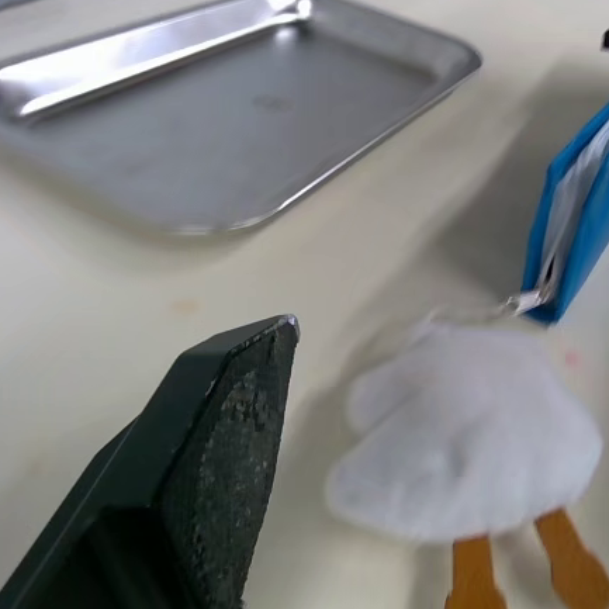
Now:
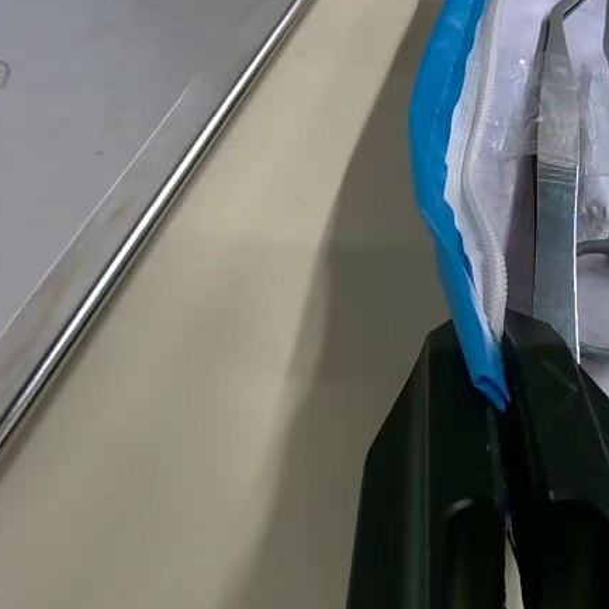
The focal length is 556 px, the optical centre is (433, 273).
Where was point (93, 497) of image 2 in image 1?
[307, 234]
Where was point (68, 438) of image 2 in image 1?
[300, 218]
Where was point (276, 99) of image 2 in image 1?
[398, 144]
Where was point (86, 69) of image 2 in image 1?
[319, 111]
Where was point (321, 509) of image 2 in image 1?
[383, 256]
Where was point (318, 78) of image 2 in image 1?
[418, 141]
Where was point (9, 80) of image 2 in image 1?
[284, 106]
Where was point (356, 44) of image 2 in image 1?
[438, 134]
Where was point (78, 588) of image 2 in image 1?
[299, 253]
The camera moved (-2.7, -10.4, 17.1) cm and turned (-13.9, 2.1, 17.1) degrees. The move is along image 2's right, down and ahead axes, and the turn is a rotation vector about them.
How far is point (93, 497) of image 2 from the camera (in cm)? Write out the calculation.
Match in image 1: (307, 234)
Lens distortion: too large to triangulate
Depth ~ 9.7 cm
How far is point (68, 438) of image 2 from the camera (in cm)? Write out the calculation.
Match in image 1: (300, 218)
Lens distortion: too large to triangulate
Depth ~ 10.3 cm
